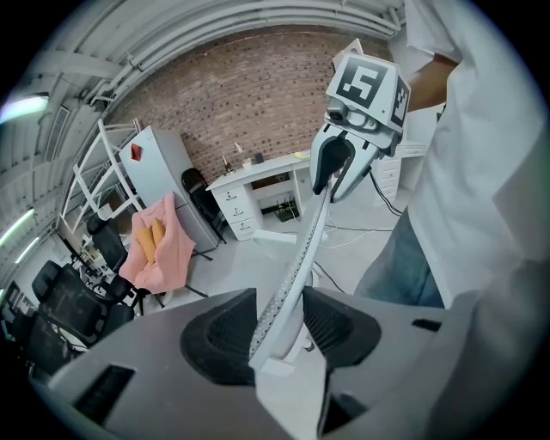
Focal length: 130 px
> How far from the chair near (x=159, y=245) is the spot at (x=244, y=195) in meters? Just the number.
0.87
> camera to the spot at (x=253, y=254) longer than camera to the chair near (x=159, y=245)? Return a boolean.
true
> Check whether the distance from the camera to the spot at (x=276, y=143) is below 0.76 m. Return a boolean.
false
